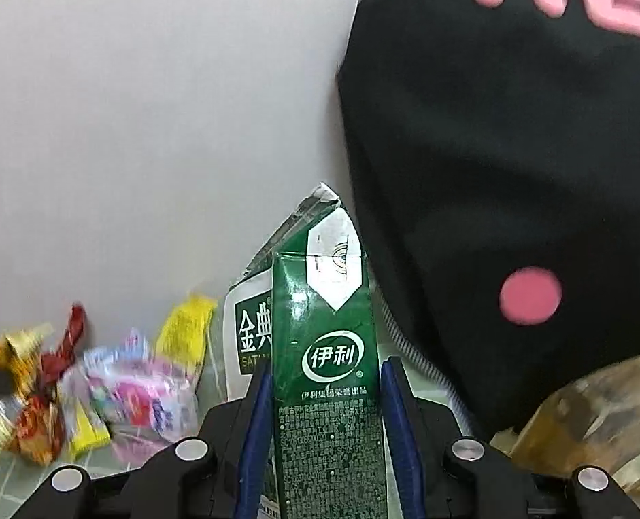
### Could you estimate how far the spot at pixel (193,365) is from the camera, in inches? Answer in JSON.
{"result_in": 13.0}

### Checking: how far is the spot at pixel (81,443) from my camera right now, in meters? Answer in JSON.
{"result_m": 0.302}

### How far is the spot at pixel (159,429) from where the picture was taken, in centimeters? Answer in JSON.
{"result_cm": 29.7}

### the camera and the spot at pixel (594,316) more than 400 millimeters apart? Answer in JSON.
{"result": false}

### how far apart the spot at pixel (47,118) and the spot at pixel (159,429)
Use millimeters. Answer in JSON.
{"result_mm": 268}

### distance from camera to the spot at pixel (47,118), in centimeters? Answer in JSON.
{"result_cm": 27.7}

